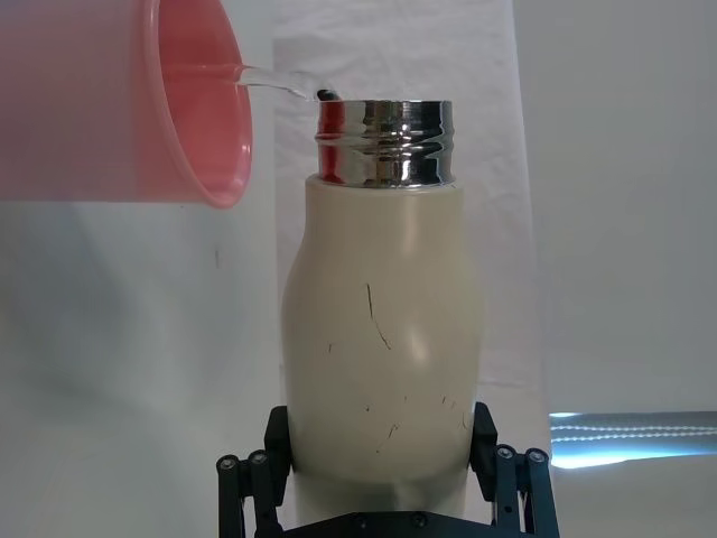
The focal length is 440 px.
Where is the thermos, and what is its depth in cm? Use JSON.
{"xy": [384, 336], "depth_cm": 12.6}
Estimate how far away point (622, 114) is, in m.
0.766
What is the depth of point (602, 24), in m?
0.760
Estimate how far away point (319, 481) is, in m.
0.150
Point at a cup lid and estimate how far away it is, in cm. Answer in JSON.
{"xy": [123, 101], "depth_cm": 10.2}
